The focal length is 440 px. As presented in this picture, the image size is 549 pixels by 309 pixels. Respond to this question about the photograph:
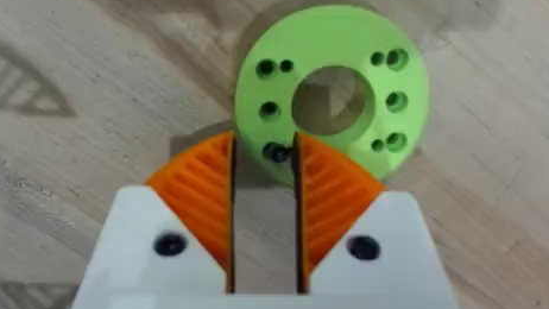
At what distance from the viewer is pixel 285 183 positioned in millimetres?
221

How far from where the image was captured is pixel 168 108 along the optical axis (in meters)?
0.215

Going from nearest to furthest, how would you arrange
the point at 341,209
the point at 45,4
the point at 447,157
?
1. the point at 341,209
2. the point at 45,4
3. the point at 447,157

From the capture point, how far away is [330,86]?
0.216 m

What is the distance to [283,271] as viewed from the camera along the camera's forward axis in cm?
24.7

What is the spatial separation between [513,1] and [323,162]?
12.8 centimetres

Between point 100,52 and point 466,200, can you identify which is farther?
point 466,200

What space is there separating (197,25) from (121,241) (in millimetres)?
113

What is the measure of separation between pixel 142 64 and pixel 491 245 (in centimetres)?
21.4

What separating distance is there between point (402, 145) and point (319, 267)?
0.347 feet

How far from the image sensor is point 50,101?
0.688 feet

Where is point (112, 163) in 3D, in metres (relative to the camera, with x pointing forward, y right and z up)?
(0.222, -0.084, -0.005)

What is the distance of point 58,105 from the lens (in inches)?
8.28

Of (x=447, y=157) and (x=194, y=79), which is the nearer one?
(x=194, y=79)

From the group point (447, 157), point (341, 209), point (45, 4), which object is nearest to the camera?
point (341, 209)

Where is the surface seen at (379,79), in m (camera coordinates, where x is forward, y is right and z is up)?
(0.198, 0.048, 0.035)

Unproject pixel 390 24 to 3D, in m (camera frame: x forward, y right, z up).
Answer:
(0.192, 0.051, 0.058)

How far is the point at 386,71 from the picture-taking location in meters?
0.197

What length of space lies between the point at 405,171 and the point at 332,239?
4.25 inches

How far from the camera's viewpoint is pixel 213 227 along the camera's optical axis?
14.9 cm

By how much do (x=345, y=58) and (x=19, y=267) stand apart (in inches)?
8.11

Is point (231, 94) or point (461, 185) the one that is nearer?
point (231, 94)

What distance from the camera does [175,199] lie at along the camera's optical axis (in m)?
0.155
